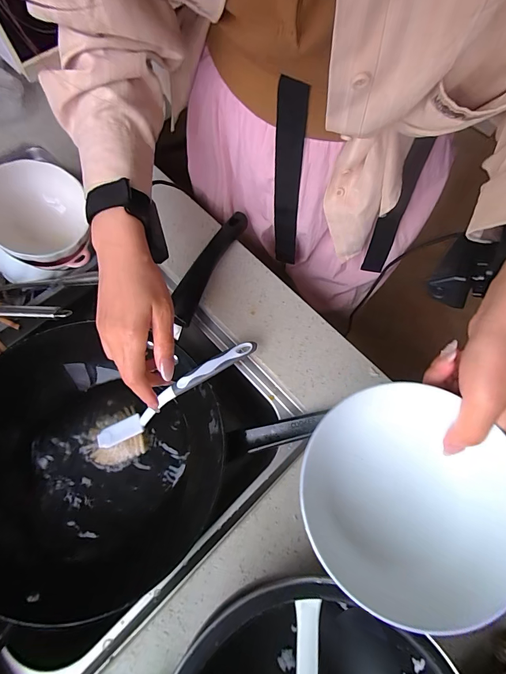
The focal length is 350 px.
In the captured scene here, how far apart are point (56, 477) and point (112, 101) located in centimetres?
44.3

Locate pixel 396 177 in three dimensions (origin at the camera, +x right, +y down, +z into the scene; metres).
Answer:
(0.164, -0.183, 0.397)

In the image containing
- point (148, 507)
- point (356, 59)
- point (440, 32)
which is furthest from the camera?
point (148, 507)

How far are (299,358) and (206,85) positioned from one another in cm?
36.2

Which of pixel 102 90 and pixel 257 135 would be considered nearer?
pixel 102 90

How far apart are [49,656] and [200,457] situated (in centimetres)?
24.7

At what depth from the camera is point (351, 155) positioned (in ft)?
1.27

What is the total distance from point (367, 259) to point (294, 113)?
9.83 inches

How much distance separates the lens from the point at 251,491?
419mm

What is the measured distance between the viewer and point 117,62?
1.043ft

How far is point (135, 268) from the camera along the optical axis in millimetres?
319

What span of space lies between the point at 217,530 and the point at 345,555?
218 mm

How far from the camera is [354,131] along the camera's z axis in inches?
10.72

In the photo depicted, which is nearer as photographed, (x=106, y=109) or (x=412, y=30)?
(x=412, y=30)

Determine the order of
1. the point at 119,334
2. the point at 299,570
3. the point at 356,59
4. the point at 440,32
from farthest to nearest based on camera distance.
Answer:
the point at 299,570
the point at 119,334
the point at 356,59
the point at 440,32

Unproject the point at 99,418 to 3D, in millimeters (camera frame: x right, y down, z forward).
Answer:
(-211, 112, 478)

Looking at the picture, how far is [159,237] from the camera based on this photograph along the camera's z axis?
390mm

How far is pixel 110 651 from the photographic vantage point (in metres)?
0.36

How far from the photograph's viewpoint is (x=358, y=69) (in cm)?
21.0

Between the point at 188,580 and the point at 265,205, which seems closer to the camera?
the point at 188,580

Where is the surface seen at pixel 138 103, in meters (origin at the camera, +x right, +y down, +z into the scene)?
(-0.112, -0.227, 0.337)

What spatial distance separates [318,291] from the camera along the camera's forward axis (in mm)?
624

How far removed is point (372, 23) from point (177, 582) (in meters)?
0.50
